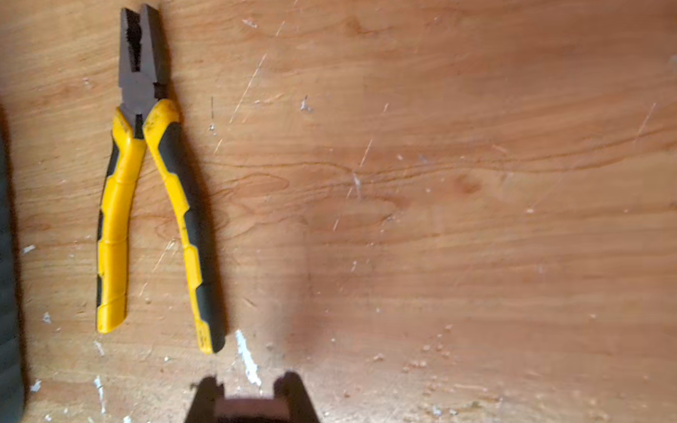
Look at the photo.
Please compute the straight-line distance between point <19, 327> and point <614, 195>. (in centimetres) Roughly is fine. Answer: Straight line: 34 cm.
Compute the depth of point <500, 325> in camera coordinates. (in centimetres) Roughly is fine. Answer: 21 cm, roughly.
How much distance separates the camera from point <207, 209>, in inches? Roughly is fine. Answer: That's 9 in.
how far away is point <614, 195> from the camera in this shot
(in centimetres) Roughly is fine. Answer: 19 cm.
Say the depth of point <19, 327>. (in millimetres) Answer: I'd say 255 mm.
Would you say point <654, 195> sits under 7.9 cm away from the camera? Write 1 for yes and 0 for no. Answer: 0
